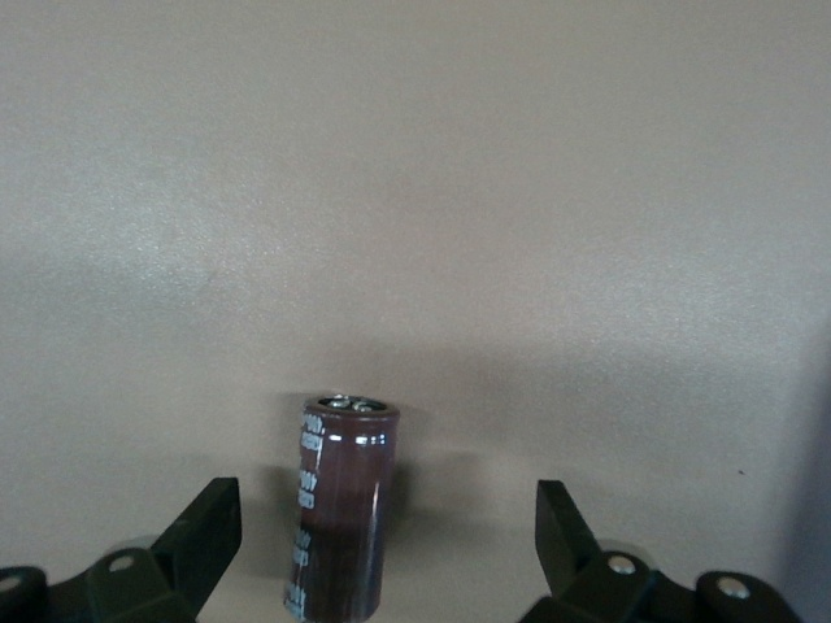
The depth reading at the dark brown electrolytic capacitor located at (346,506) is 14.1 cm.
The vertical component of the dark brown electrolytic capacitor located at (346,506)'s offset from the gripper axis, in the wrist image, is 1.1 cm up.
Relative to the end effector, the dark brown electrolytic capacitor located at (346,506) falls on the left.
